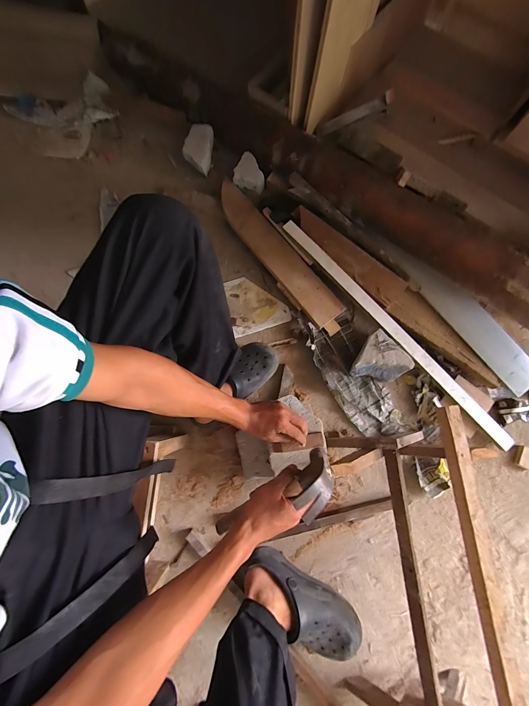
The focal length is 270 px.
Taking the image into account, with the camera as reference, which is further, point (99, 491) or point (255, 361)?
point (255, 361)

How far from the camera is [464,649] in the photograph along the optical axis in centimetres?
61.8

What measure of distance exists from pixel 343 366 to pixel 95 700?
699 mm

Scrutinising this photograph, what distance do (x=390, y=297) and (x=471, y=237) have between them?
220mm

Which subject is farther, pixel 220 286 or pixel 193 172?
pixel 193 172

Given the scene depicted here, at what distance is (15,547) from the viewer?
0.273m

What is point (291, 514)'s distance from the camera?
0.398m

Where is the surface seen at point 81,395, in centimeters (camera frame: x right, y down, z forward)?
(-18.9, 4.4, 28.2)

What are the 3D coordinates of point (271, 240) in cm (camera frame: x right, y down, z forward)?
(2.2, -34.4, 83.2)

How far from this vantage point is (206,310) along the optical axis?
0.462m

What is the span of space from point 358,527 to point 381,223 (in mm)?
801

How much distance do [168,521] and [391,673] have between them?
607 millimetres

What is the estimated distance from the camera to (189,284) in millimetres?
383

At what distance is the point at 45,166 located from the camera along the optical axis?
87.5 cm

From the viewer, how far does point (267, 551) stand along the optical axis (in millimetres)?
628

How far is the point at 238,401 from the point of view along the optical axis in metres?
0.502

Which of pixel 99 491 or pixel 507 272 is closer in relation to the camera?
pixel 99 491

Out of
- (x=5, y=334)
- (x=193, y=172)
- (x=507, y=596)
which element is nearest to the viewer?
(x=5, y=334)

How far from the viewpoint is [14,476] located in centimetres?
28.8

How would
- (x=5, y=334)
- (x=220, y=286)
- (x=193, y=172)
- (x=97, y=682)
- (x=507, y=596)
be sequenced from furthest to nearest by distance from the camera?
(x=193, y=172) → (x=507, y=596) → (x=220, y=286) → (x=97, y=682) → (x=5, y=334)

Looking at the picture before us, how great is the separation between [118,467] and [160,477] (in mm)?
344

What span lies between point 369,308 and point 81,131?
3.487ft

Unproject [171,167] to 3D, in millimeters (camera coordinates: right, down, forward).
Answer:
(-307, -610, 898)
